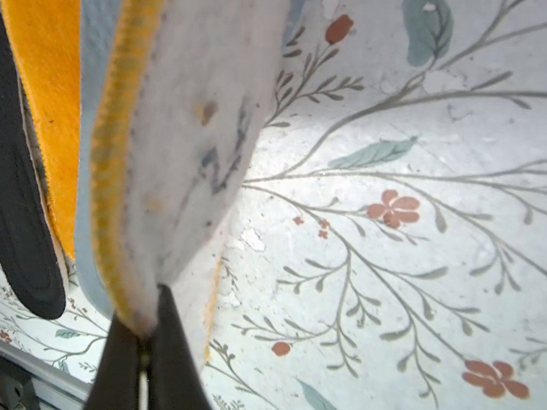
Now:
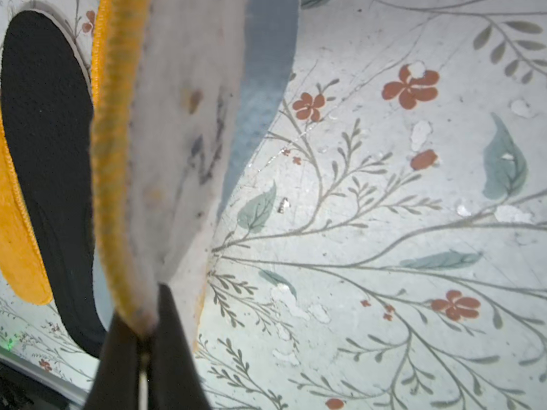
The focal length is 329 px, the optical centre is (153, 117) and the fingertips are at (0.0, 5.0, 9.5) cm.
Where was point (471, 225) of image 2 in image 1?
[399, 103]
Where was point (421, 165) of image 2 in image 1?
[336, 36]
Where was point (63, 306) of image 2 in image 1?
[7, 264]
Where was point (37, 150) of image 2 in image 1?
out of view
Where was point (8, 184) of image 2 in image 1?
out of view
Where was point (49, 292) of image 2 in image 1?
out of view
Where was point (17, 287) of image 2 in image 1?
out of view
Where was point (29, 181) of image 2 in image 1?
out of view
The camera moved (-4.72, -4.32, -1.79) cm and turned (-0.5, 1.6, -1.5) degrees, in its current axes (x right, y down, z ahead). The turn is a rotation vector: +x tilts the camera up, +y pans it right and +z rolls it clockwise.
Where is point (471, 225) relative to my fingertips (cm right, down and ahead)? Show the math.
Match in image 1: (399, 103)
Lens distortion: small
Without the rotation = (399, 103) rotated by (0.5, -1.6, 1.5) degrees = (385, 107)
Parallax in y = 107 - 225 = -118 px
Pixels from centre = 107 - 117 = -10 px
Depth = (focal length * move down - pixels from centre * move ahead) / parallax = (329 * (-4.32) - (-10) * (-1.79)) / (-118) = (-1421.28 - 17.9) / (-118) = -1439.18 / (-118) = 12.2 cm
Right of the camera ~ 11.9 cm
Down from the camera ~ 3.8 cm
From the fingertips = (right, down, depth) - fingertips = (11.9, 3.8, 12.2) - (0.0, 5.0, 9.5) = (11.9, -1.2, 2.7) cm
Between the fingers? no
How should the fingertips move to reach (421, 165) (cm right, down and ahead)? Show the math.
Match in image 1: (336, 36)
Lens distortion: small
Without the rotation = (336, 36) rotated by (0.5, -1.6, 1.5) degrees = (327, 39)
Parallax in y = 39 - 165 = -126 px
Pixels from centre = 39 - 117 = -78 px
Depth = (focal length * move down - pixels from centre * move ahead) / parallax = (329 * (-4.32) - (-78) * (-1.79)) / (-126) = (-1421.28 - 139.62) / (-126) = -1560.9 / (-126) = 12.4 cm
Right of the camera = (x - centre x) * depth / focal length = (421 - 153) * 12.4 / 329 = 10.1 cm
Down from the camera = (y - centre y) * depth / focal length = (165 - 117) * 12.4 / 329 = 1.8 cm
From the fingertips = (right, down, depth) - fingertips = (10.1, 1.8, 12.4) - (0.0, 5.0, 9.5) = (10.1, -3.2, 2.9) cm
Between the fingers? no
